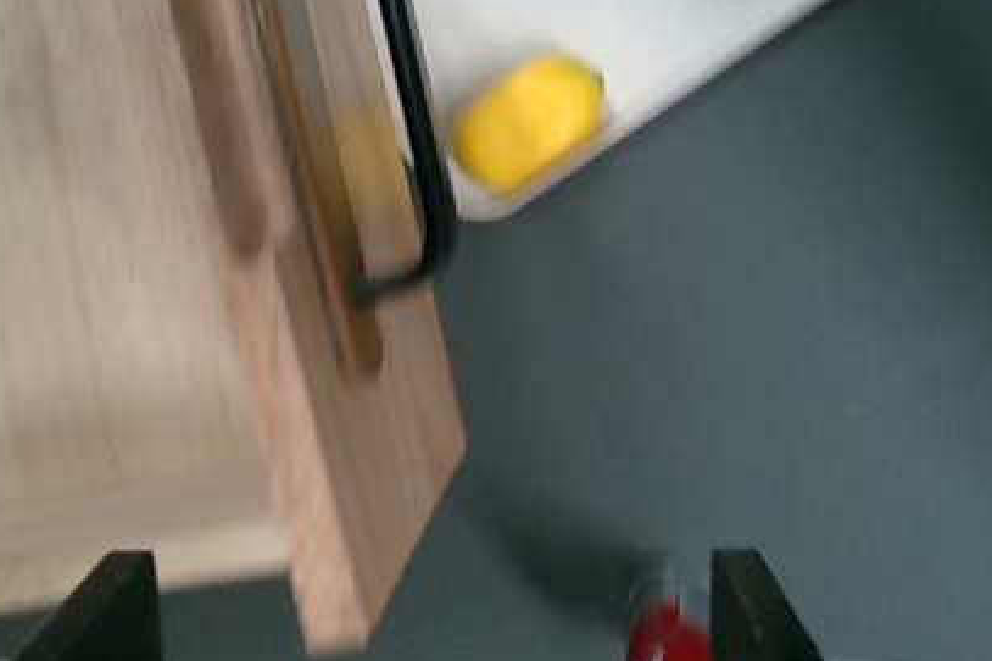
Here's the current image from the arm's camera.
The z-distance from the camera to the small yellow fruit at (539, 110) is 0.45 metres.
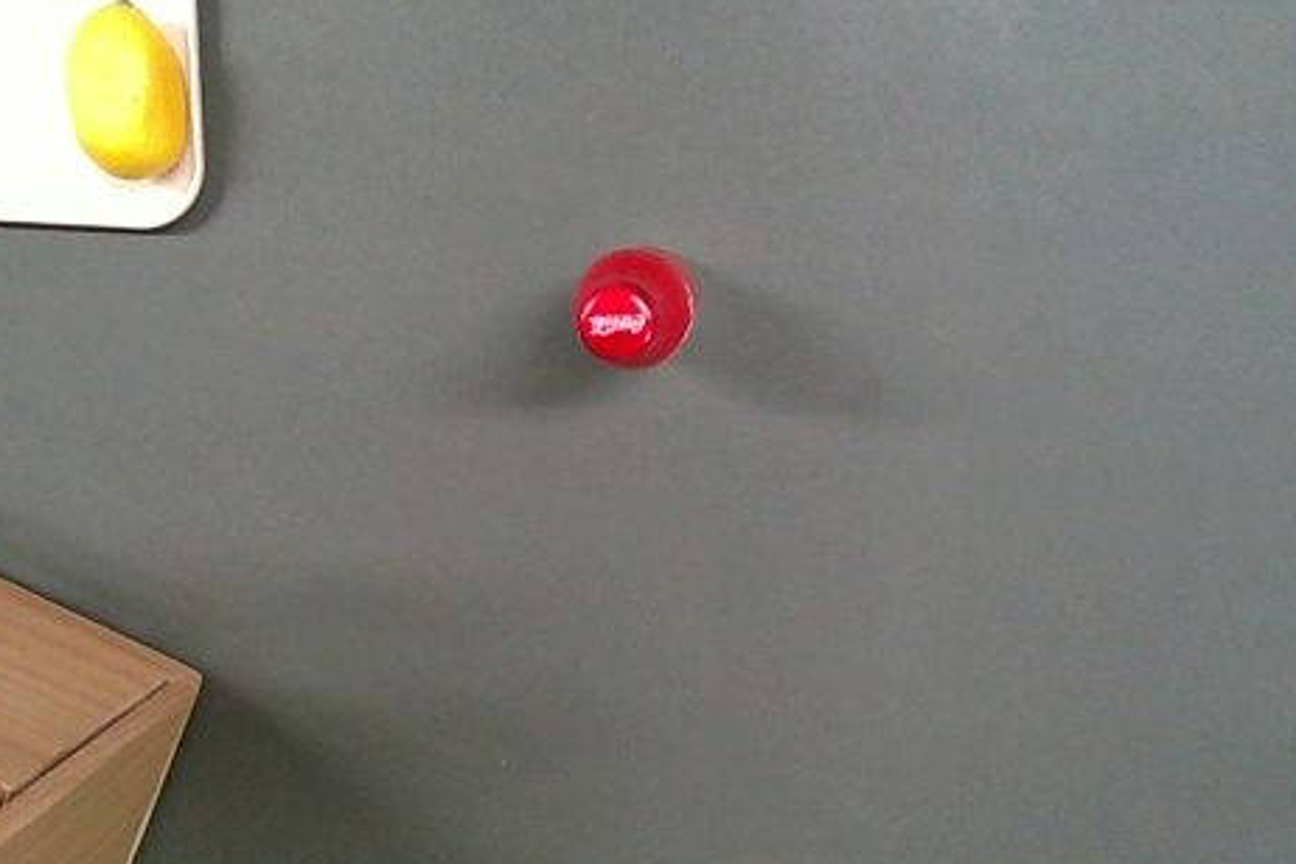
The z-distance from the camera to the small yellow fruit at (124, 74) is 0.52 metres.
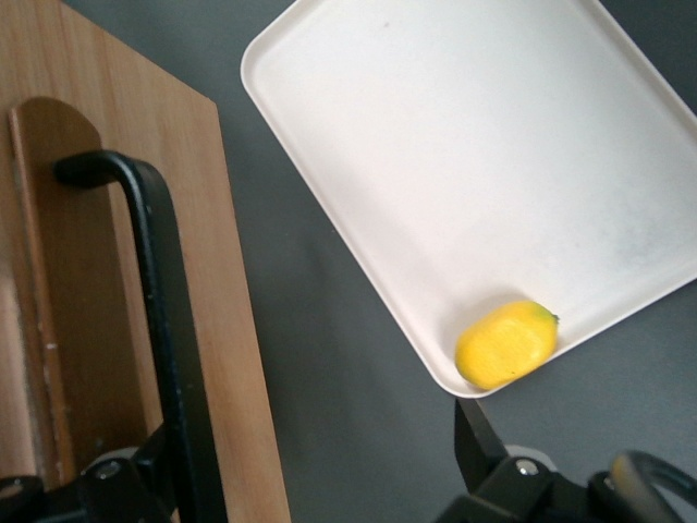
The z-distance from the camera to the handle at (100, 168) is 0.13 metres.
